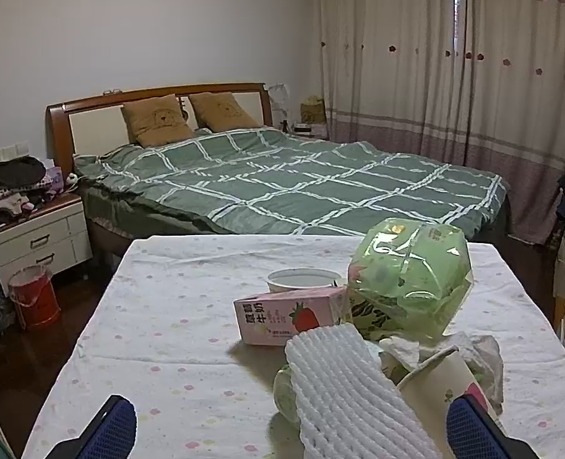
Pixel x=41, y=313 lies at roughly 159 cm from the camera.
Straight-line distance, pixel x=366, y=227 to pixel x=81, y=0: 232 cm.
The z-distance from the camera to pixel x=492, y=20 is 250 cm.
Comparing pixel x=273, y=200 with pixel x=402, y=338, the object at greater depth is pixel x=273, y=200.
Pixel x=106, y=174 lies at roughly 196 cm from the camera.
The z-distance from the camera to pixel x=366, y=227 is 123 cm.
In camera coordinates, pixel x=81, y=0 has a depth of 192 cm.
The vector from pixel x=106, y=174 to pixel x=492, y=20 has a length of 313 cm.
